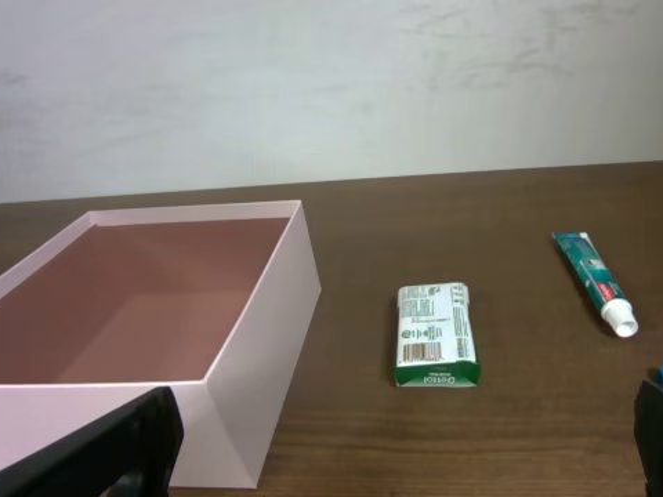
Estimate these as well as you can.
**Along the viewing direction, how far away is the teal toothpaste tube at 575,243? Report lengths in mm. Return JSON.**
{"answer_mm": 414}

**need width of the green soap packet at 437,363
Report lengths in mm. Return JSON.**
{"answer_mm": 51}

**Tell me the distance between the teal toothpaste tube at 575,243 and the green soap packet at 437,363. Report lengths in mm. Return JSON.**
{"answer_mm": 202}

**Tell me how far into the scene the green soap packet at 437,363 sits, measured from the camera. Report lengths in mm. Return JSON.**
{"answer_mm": 290}

